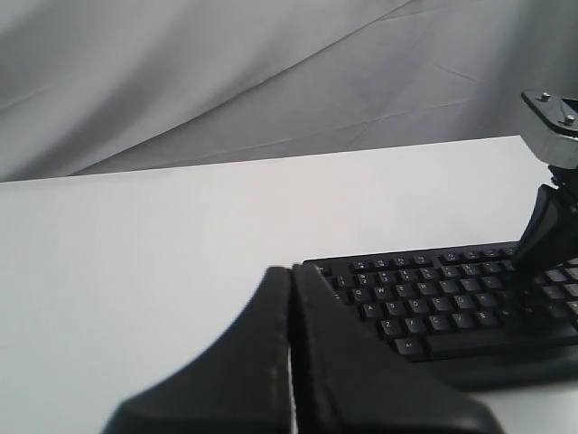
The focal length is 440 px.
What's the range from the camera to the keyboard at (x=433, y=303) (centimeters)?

35.6 cm

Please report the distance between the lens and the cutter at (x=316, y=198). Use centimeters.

Cutter not visible

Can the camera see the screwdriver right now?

No

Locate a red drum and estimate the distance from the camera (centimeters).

Not visible

